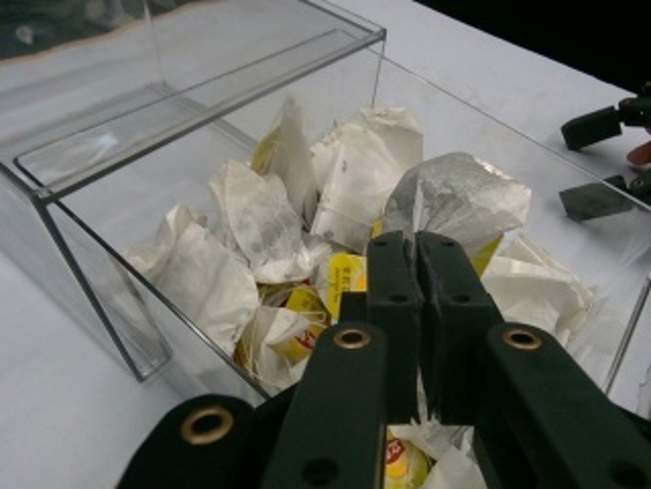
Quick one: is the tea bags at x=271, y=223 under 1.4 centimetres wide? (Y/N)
N
